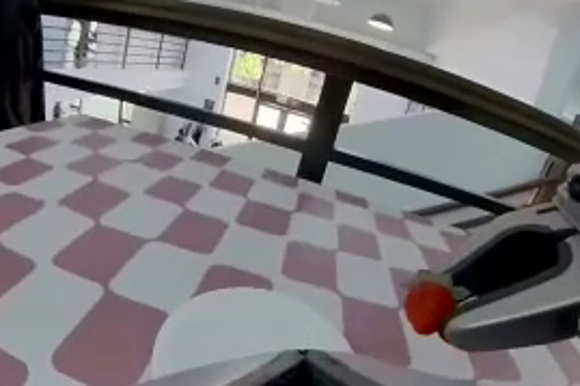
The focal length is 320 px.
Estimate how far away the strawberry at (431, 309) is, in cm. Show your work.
Real size ≈ 3.3 cm
Edges: (423, 278), (437, 333)
Size in pixels = sqrt((437 - 423)^2 + (333 - 278)^2) = 57 px
Distance from the camera = focal length * real size / size in pixels = 320 * 3.3 / 57 = 18.5 cm
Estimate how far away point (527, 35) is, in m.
2.602
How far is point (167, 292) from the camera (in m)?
0.268
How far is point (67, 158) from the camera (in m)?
0.435
